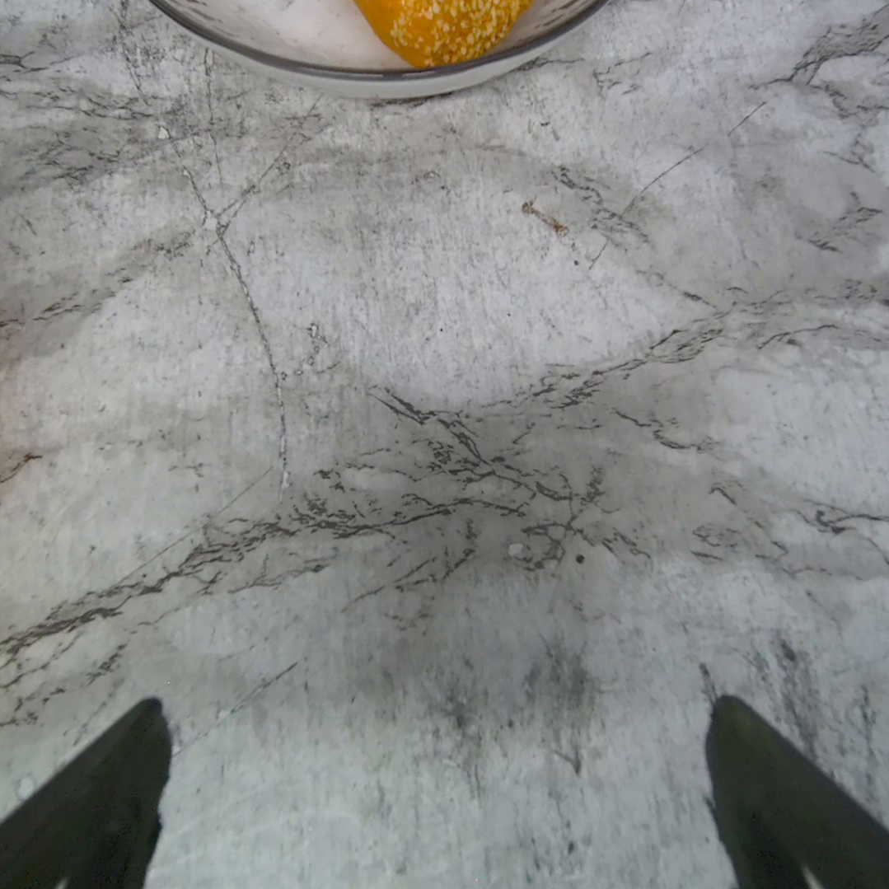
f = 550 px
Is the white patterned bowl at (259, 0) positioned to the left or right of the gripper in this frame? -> left
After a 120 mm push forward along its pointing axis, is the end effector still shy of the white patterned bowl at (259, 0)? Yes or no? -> yes
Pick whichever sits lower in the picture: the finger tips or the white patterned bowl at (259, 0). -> the finger tips
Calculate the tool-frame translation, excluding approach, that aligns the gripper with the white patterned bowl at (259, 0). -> 74 mm left, 129 mm up
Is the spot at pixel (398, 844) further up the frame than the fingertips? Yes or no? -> no
